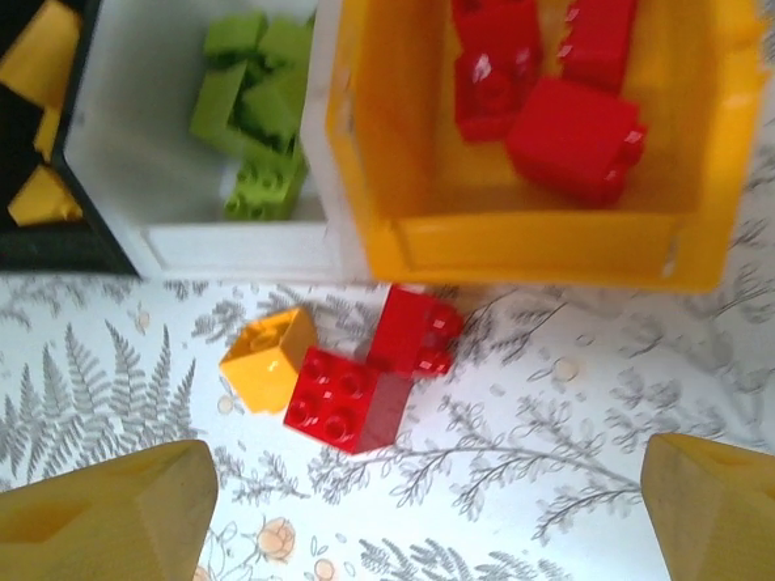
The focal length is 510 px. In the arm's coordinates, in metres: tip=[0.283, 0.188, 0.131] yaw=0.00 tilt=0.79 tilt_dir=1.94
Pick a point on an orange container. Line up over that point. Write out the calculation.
Orange container: pixel (388, 87)
Going straight down, the gripper lands at: (530, 435)
Offset right in the picture ≈ -0.032 m
Offset up in the picture ≈ 0.123 m
Picture right, in the arm's axes = (cos(yaw), sin(yaw)) = (cos(0.00), sin(0.00)) = (1.000, 0.000)
Picture up, in the arm's axes = (-sin(yaw), cos(yaw)) = (0.000, 1.000)
Move = offset right × picture right + offset up × picture up = -0.032 × (1.000, 0.000) + 0.123 × (0.000, 1.000) = (-0.032, 0.123) m
New position = tip + move = (0.283, 0.188) + (-0.032, 0.123) = (0.251, 0.311) m
Length of the move = √((-0.032)² + 0.123²) = 0.127 m
Lined up to begin with (within 0.02 m)? 0.127 ≥ 0.02, so no
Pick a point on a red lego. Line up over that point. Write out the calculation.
Red lego: pixel (347, 404)
Going straight down, the gripper lands at: (530, 435)
Offset right in the picture ≈ -0.058 m
Offset up in the picture ≈ 0.013 m
Picture right, in the arm's axes = (cos(yaw), sin(yaw)) = (cos(0.00), sin(0.00)) = (1.000, 0.000)
Picture up, in the arm's axes = (-sin(yaw), cos(yaw)) = (0.000, 1.000)
Move = offset right × picture right + offset up × picture up = -0.058 × (1.000, 0.000) + 0.013 × (0.000, 1.000) = (-0.058, 0.013) m
New position = tip + move = (0.283, 0.188) + (-0.058, 0.013) = (0.225, 0.201) m
Length of the move = √((-0.058)² + 0.013²) = 0.059 m
Lined up to begin with (within 0.02 m)? 0.059 ≥ 0.02, so no
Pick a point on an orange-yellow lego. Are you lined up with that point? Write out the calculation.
Orange-yellow lego: pixel (259, 365)
Going straight down, the gripper lands at: (530, 435)
Offset right in the picture ≈ -0.105 m
Offset up in the picture ≈ 0.030 m
Picture right, in the arm's axes = (cos(yaw), sin(yaw)) = (cos(0.00), sin(0.00)) = (1.000, 0.000)
Picture up, in the arm's axes = (-sin(yaw), cos(yaw)) = (0.000, 1.000)
Move = offset right × picture right + offset up × picture up = -0.105 × (1.000, 0.000) + 0.030 × (0.000, 1.000) = (-0.105, 0.030) m
New position = tip + move = (0.283, 0.188) + (-0.105, 0.030) = (0.178, 0.218) m
Length of the move = √((-0.105)² + 0.030²) = 0.109 m
Lined up (within 0.02 m)? 0.109 ≥ 0.02, so no
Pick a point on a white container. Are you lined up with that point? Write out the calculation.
White container: pixel (155, 182)
Going straight down, the gripper lands at: (530, 435)
Offset right in the picture ≈ -0.154 m
Offset up in the picture ≈ 0.113 m
Picture right, in the arm's axes = (cos(yaw), sin(yaw)) = (cos(0.00), sin(0.00)) = (1.000, 0.000)
Picture up, in the arm's axes = (-sin(yaw), cos(yaw)) = (0.000, 1.000)
Move = offset right × picture right + offset up × picture up = -0.154 × (1.000, 0.000) + 0.113 × (0.000, 1.000) = (-0.154, 0.113) m
New position = tip + move = (0.283, 0.188) + (-0.154, 0.113) = (0.129, 0.301) m
Length of the move = √((-0.154)² + 0.113²) = 0.191 m
Lined up (within 0.02 m)? 0.191 ≥ 0.02, so no
